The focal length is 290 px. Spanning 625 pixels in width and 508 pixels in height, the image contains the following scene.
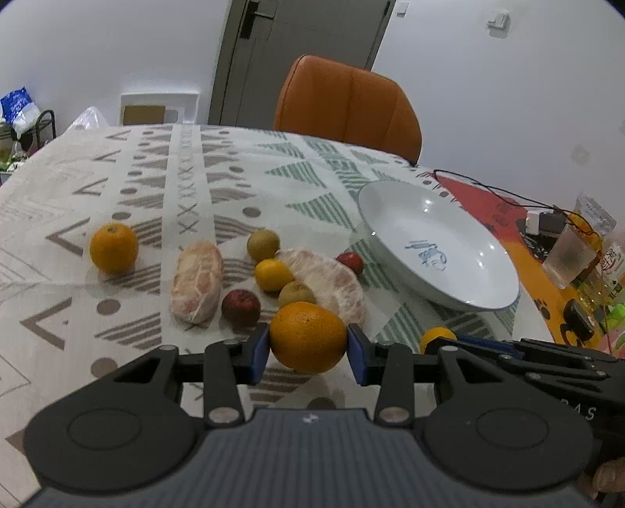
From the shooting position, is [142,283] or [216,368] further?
[142,283]

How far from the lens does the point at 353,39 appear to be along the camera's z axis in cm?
131.7

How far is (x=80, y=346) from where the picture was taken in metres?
0.134

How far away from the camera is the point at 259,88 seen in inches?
55.40

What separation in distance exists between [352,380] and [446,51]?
138.5 cm

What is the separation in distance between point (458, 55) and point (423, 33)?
0.309 metres

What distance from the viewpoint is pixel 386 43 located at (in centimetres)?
130.6

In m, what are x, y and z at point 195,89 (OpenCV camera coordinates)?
(-0.627, -0.934, 1.298)

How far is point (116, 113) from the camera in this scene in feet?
3.963

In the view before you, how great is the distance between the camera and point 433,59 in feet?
3.331

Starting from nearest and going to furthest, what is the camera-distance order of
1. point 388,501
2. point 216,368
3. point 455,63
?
point 388,501
point 216,368
point 455,63

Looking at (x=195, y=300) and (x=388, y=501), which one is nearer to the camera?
(x=388, y=501)

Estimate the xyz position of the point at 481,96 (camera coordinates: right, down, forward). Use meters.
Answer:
(0.652, -0.624, 0.832)

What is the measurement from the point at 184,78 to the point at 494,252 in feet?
5.309

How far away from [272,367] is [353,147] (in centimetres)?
46.8

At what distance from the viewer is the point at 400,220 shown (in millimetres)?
340

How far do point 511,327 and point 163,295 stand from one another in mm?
337

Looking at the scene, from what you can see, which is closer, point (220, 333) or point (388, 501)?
point (388, 501)

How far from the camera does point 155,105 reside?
124.8 cm

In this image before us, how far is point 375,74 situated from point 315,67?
0.774 ft

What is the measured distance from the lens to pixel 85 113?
3.317ft

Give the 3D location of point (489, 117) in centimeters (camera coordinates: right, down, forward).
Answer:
(65.7, -52.3, 81.9)

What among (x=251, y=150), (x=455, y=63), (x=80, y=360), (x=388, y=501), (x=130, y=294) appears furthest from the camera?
(x=455, y=63)
